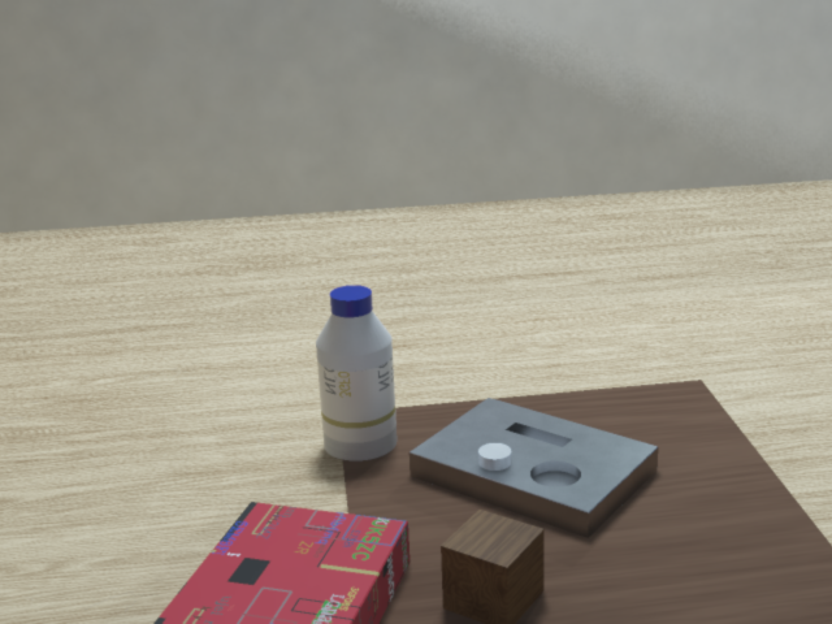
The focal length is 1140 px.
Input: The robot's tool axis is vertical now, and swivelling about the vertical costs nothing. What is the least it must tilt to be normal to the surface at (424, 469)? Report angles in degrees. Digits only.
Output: 90
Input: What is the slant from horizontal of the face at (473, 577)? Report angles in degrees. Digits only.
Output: 90
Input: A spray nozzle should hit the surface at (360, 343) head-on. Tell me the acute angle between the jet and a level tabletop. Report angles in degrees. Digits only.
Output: 31
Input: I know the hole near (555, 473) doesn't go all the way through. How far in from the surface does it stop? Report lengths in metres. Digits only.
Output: 0.008
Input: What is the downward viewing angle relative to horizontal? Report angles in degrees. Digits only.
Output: 23
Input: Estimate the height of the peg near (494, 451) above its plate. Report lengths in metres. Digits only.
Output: 0.009
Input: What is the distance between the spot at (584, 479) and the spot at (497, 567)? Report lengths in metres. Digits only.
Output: 0.145
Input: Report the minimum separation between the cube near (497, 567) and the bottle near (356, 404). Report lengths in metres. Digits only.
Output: 0.160
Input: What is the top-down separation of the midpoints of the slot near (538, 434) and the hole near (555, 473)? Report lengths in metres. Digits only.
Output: 0.056
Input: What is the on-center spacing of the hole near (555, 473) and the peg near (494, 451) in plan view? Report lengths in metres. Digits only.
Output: 0.044
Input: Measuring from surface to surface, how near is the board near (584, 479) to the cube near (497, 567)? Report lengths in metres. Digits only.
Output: 0.064
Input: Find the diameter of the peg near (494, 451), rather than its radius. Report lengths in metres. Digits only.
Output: 0.023
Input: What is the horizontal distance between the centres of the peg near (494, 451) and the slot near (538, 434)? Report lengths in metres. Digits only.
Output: 0.050
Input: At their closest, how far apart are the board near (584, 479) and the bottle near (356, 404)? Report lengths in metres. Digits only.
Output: 0.034
